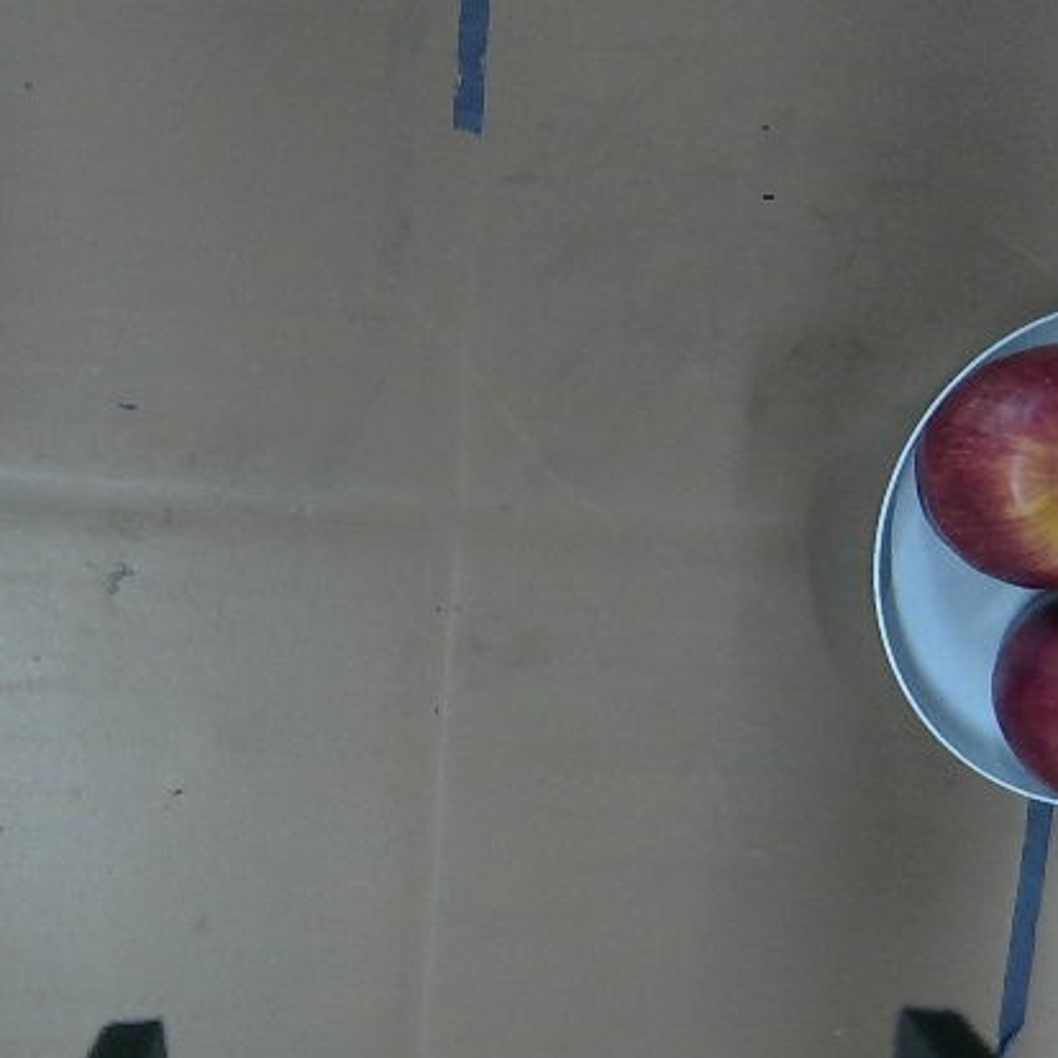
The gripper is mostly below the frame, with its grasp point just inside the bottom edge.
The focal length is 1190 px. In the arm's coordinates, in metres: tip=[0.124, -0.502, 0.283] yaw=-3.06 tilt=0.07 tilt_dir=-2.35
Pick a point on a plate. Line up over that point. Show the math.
Plate: pixel (946, 616)
Going straight down, the gripper lands at: (437, 729)
Offset right in the picture ≈ 0.186 m
Offset up in the picture ≈ 0.038 m
Picture right, in the arm's axes = (cos(yaw), sin(yaw)) = (cos(-3.06), sin(-3.06)) = (-0.997, -0.082)
Picture up, in the arm's axes = (-sin(yaw), cos(yaw)) = (0.082, -0.997)
Move = offset right * picture right + offset up * picture up = 0.186 * (-0.997, -0.082) + 0.038 * (0.082, -0.997) = (-0.182, -0.053) m
New position = tip + move = (0.124, -0.502) + (-0.182, -0.053) = (-0.058, -0.555) m
Length of the move = sqrt((-0.182)^2 + (-0.053)^2) = 0.190 m
Lined up to begin with (within 0.02 m)? 0.190 >= 0.02, so no
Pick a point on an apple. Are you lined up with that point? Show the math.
Apple: pixel (1054, 449)
Going straight down, the gripper lands at: (437, 729)
Offset right in the picture ≈ 0.187 m
Offset up in the picture ≈ 0.093 m
Picture right, in the arm's axes = (cos(yaw), sin(yaw)) = (cos(-3.06), sin(-3.06)) = (-0.997, -0.082)
Picture up, in the arm's axes = (-sin(yaw), cos(yaw)) = (0.082, -0.997)
Move = offset right * picture right + offset up * picture up = 0.187 * (-0.997, -0.082) + 0.093 * (0.082, -0.997) = (-0.179, -0.108) m
New position = tip + move = (0.124, -0.502) + (-0.179, -0.108) = (-0.055, -0.610) m
Length of the move = sqrt((-0.179)^2 + (-0.108)^2) = 0.209 m
Lined up (within 0.02 m)? 0.209 >= 0.02, so no
